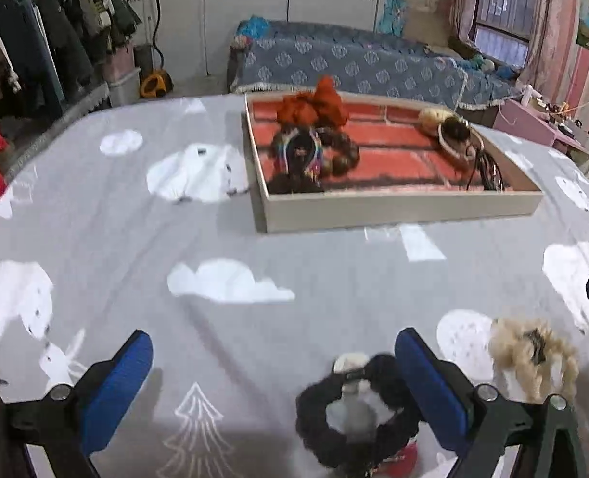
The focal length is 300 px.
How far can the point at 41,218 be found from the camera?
0.674ft

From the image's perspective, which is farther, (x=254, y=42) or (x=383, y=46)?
(x=383, y=46)

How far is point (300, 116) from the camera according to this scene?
12.82 inches

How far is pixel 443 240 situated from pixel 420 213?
31 millimetres

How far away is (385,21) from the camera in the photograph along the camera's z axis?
2657 mm

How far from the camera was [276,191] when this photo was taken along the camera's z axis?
22.7 centimetres

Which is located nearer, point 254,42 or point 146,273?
point 146,273

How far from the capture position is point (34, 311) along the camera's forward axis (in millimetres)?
144

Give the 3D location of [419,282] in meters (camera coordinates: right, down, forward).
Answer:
(0.091, 0.031, 0.200)

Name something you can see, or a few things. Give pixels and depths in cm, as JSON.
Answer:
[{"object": "grey bear-print cloth", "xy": [222, 237], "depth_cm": 21.5}, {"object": "fuzzy black scrunchie", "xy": [355, 422], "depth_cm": 13.0}]

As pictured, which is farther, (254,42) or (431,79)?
(431,79)

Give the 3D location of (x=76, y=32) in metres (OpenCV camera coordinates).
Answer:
(-1.198, -1.193, 1.012)

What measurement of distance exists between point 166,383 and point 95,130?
37.3 cm

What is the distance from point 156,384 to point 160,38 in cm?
360.4

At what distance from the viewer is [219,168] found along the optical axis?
27.5 cm

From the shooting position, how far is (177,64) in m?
2.766

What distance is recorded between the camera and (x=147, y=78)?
2.424m

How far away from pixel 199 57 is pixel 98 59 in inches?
62.40
